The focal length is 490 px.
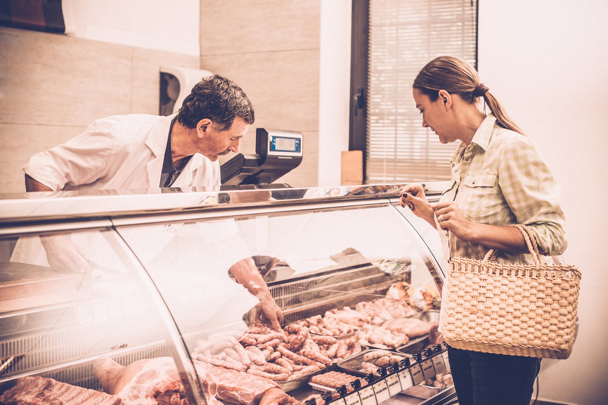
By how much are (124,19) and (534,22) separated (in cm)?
284

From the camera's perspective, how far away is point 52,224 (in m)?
1.05

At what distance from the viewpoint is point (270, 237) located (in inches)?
71.2

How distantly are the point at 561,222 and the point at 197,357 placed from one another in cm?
109

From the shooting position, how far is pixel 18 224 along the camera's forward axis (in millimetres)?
1008

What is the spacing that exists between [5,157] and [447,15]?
323cm

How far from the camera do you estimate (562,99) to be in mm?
3146

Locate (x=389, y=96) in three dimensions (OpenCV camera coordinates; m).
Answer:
(0.68, -0.84, 3.89)

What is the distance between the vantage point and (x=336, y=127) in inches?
153

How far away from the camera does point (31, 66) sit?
10.4 feet

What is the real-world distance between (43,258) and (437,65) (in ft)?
4.00

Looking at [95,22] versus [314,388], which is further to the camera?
[95,22]

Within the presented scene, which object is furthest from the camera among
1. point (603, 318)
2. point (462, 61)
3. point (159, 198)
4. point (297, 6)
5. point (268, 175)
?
point (297, 6)

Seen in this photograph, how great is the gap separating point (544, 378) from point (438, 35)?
2.54 m

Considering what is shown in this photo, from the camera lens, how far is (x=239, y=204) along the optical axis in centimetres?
138

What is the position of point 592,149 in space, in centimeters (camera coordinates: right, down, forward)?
(182, -33, 310)

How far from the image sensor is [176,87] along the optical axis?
12.3 ft

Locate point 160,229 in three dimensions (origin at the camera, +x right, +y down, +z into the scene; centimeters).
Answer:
(-41, 8, 142)

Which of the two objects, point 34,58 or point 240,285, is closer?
point 240,285

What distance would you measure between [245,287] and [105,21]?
8.86 feet

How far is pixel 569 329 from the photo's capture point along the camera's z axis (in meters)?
1.25

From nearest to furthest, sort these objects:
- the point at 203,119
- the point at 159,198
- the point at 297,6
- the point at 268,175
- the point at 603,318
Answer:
the point at 159,198 < the point at 203,119 < the point at 268,175 < the point at 603,318 < the point at 297,6

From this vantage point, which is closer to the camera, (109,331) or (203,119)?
(109,331)
